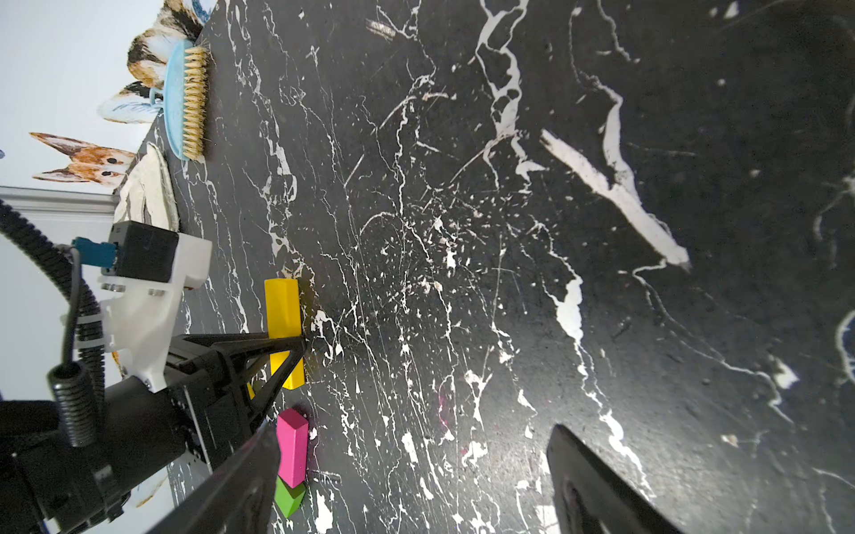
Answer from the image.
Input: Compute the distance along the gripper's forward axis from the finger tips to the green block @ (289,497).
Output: 10.0 centimeters
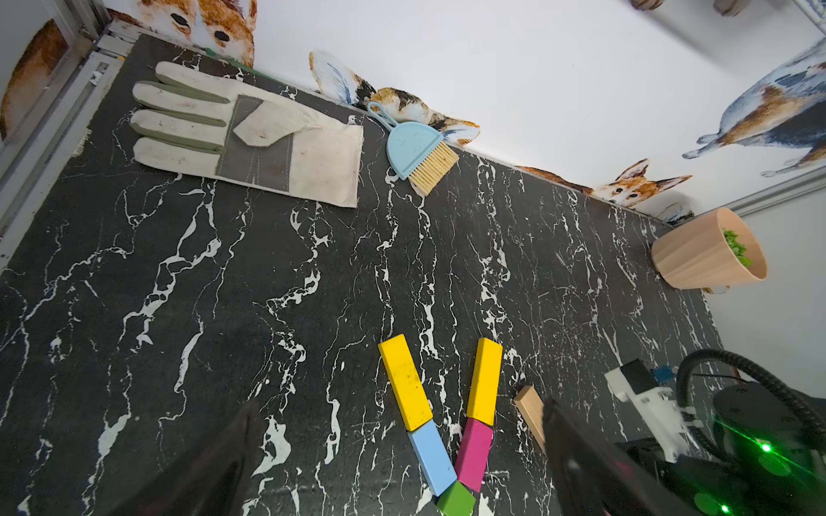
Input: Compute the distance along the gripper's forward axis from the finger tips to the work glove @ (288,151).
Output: 31.8 centimeters
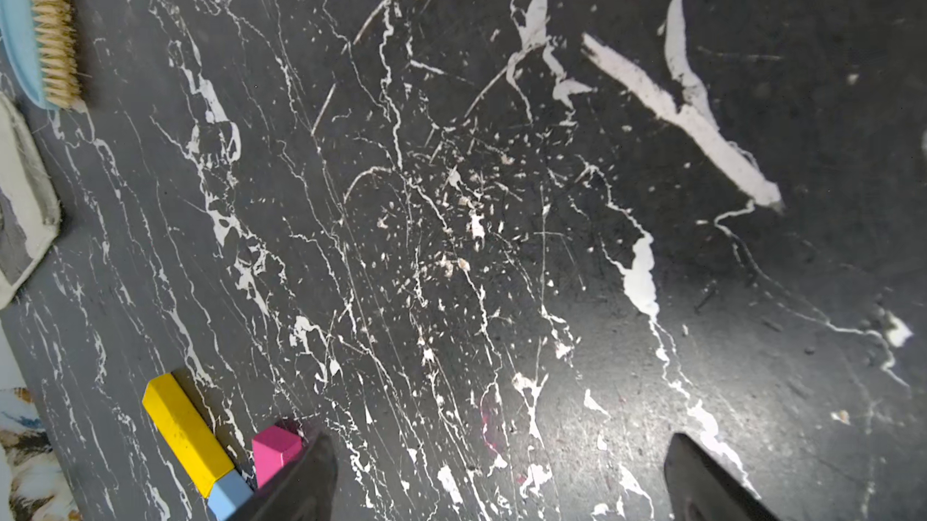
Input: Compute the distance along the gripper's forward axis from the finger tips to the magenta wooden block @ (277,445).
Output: 8.9 centimeters
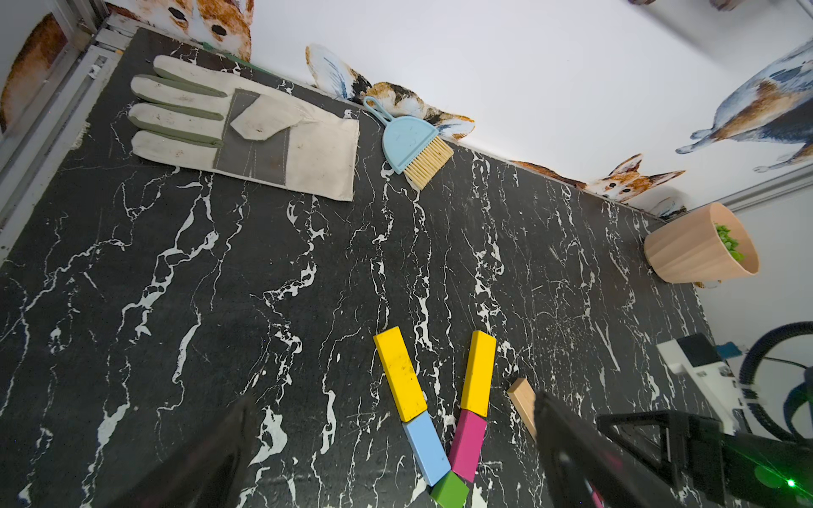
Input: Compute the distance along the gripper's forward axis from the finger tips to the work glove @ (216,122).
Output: 29.9 centimeters
